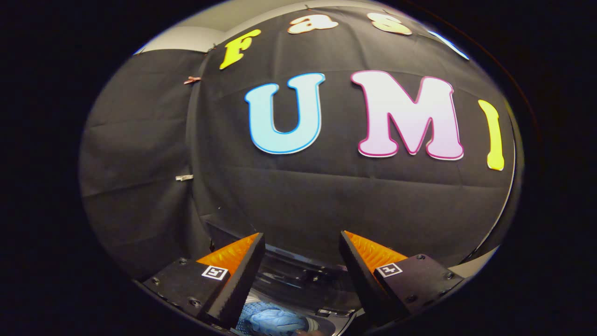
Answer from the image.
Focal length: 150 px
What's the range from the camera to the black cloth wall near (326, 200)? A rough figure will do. 47 cm
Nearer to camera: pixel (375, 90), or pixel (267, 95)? pixel (375, 90)
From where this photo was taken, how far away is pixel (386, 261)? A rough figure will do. 8 cm
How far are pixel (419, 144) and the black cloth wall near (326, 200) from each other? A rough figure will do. 35 cm
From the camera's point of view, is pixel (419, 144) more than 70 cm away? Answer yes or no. no
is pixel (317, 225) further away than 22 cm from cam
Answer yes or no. yes
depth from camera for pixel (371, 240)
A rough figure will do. 42 cm
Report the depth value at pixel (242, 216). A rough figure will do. 67 cm
